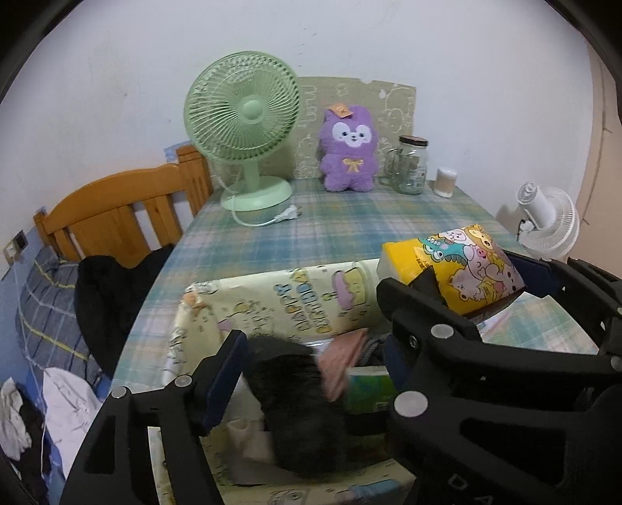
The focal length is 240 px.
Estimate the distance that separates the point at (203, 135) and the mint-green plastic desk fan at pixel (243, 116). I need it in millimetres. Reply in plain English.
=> It's about 75 mm.
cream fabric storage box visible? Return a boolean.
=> True
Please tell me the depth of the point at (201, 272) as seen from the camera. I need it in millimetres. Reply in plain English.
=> Close to 332 mm.
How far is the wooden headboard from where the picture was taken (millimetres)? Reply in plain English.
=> Somewhere near 563 mm.
